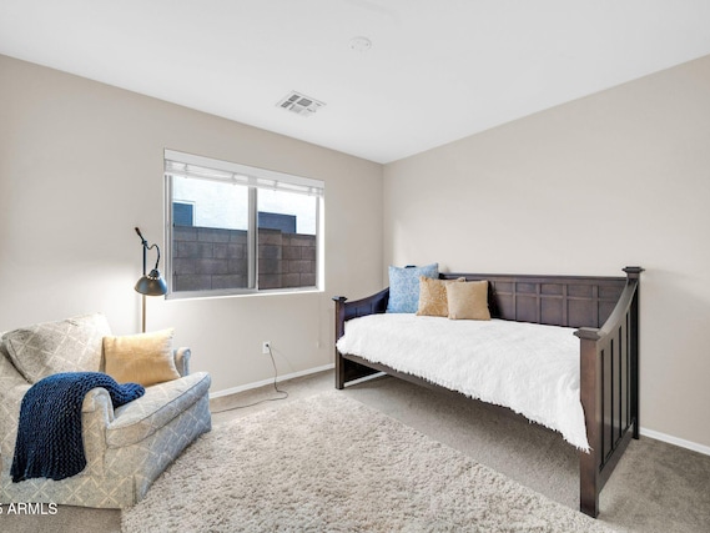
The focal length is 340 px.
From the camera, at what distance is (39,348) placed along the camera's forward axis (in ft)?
5.92

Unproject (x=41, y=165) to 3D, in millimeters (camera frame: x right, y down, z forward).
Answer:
(-1998, -647, 2265)

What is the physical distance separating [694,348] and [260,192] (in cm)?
347

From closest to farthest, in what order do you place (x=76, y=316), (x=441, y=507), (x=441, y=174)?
1. (x=441, y=507)
2. (x=76, y=316)
3. (x=441, y=174)

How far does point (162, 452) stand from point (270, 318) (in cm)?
156

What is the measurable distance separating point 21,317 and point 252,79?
2.12 meters

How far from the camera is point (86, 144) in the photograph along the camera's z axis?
242 centimetres

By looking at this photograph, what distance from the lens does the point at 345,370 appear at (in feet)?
10.3

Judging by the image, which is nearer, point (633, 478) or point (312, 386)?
point (633, 478)

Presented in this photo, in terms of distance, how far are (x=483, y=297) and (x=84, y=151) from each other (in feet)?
10.5

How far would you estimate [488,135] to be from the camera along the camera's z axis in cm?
314

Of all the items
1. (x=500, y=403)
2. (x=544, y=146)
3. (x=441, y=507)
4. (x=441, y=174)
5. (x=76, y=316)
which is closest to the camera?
(x=441, y=507)

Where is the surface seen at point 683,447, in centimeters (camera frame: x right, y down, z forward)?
(203, 112, 204)

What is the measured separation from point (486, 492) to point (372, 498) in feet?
1.87

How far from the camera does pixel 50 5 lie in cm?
175

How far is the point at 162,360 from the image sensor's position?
2.16 metres

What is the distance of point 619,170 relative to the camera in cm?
233

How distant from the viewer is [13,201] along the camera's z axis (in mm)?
2185

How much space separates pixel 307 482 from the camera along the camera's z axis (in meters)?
1.78

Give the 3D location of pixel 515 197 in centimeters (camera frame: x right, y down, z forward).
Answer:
(141, -60, 293)

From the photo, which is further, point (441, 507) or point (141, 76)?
point (141, 76)

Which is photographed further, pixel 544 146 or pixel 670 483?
pixel 544 146

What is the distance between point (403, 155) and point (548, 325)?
7.68ft
